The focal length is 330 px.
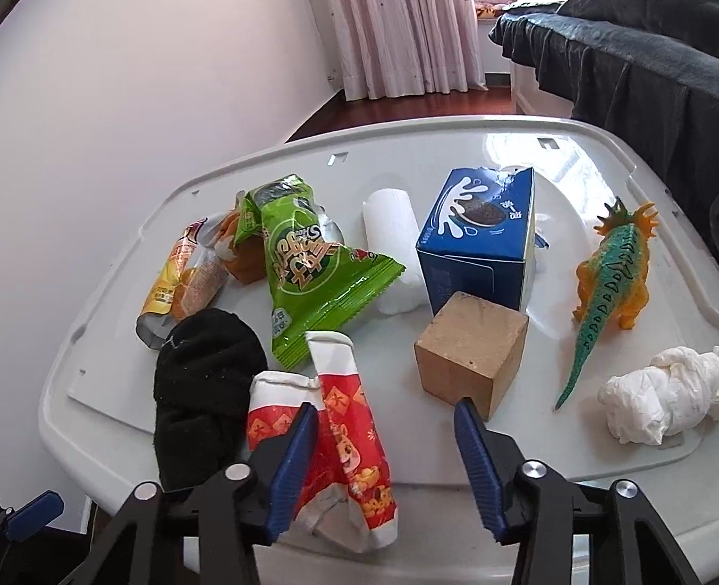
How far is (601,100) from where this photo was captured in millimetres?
300

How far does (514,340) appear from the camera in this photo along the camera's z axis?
111mm

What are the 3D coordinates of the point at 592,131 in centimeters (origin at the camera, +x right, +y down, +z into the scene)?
(25.9, -19.7, 27.1)

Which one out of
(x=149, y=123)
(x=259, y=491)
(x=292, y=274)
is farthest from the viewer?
(x=149, y=123)

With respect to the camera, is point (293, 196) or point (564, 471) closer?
point (564, 471)

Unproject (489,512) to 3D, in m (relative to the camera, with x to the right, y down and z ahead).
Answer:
(0.031, 0.053, 0.062)

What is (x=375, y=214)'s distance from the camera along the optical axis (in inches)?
9.30

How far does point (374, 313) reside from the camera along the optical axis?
0.604 feet

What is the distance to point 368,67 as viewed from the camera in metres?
1.554

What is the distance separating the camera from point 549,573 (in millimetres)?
35

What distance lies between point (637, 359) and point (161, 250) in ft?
1.435

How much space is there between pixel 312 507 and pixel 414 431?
5.6cm

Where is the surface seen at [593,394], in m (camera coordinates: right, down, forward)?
(0.107, 0.044, 0.116)

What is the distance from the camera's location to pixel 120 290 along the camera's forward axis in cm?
31.0

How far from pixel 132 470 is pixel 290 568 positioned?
13.4 centimetres

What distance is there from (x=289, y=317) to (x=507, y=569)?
0.148m

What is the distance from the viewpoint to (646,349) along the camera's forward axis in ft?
0.388

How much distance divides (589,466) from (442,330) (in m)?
0.087

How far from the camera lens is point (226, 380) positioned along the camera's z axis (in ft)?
0.443

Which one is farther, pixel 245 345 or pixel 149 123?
pixel 149 123

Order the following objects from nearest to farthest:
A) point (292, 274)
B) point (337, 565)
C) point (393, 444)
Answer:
point (337, 565) → point (393, 444) → point (292, 274)

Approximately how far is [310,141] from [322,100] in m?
1.482

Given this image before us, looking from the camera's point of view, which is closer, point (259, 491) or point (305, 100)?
point (259, 491)
